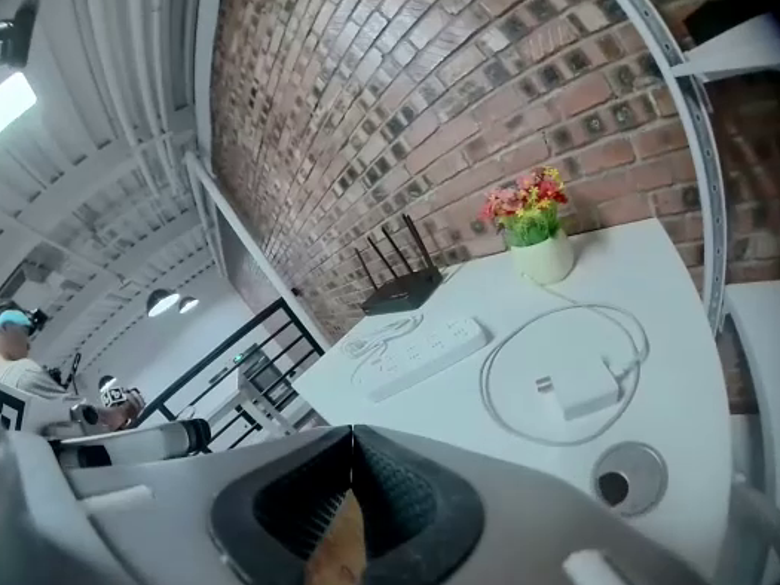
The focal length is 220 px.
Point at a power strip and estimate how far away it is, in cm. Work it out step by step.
Location: (413, 357)
Endpoints: (357, 385), (478, 325)
Apparent size = √((478 - 357)² + (385 - 325)²) = 135 px
True size ≈ 22.8 cm
Depth = focal length × true size / apparent size = 220 × 22.8 / 135 = 37.2 cm
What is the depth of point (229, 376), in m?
1.377
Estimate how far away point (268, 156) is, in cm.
96.2
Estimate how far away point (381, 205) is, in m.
0.734
